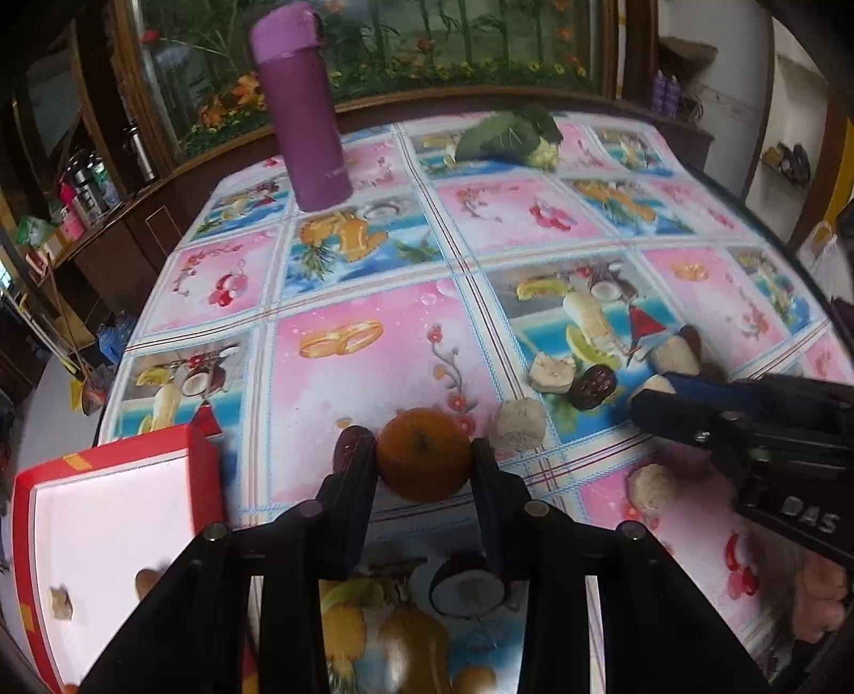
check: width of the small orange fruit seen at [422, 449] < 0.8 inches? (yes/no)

No

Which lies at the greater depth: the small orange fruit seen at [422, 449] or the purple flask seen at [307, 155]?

The purple flask

